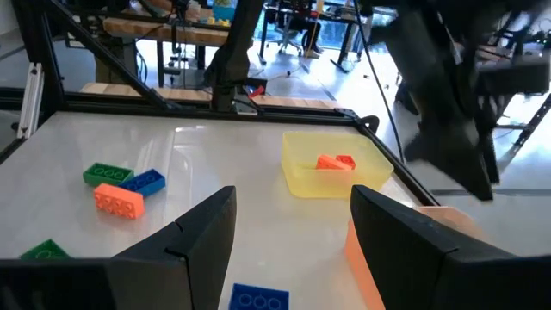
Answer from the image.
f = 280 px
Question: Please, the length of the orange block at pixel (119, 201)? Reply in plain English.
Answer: My estimate is 2.7 inches.

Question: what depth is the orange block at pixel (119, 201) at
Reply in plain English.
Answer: It's roughly 14.9 inches from the lens.

